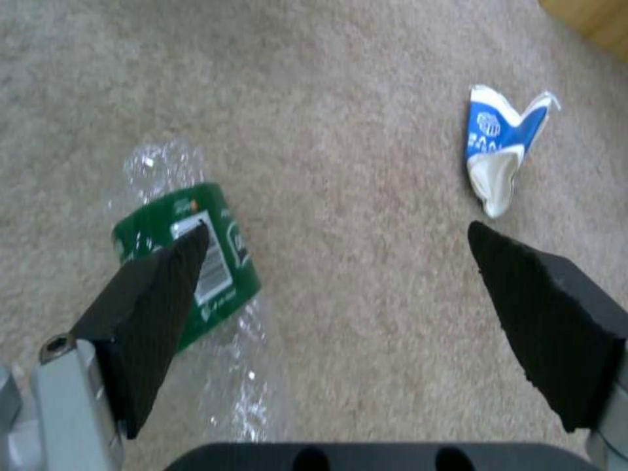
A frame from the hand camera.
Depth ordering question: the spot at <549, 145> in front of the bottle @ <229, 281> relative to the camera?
No.
